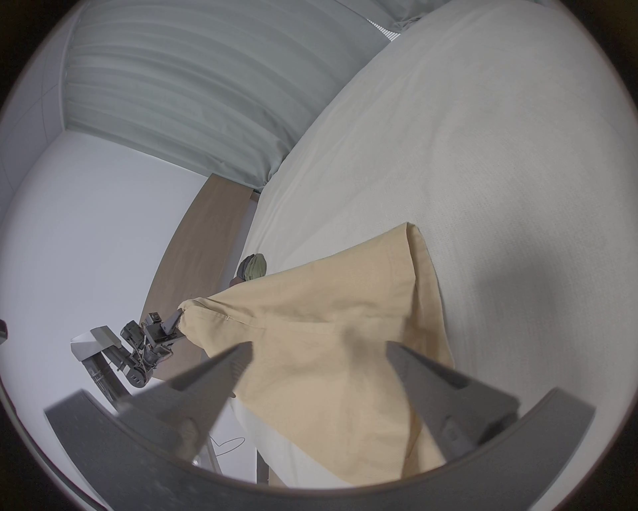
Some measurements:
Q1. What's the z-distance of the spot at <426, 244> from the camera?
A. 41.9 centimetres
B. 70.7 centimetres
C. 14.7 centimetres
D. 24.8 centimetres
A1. C

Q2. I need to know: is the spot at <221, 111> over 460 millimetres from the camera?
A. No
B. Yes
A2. B

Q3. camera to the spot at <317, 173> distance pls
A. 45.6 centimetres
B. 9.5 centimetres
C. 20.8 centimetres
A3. A

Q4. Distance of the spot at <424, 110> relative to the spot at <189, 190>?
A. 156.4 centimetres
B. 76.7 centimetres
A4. A

